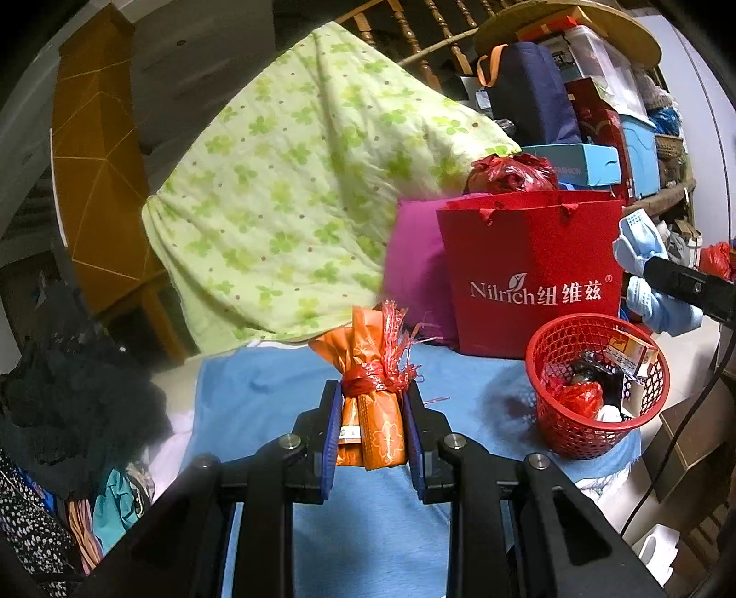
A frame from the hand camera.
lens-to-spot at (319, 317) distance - 40.6 in.
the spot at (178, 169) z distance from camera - 36.4 in.
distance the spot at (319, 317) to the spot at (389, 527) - 31.6 in.
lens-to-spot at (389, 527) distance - 12.3 in.
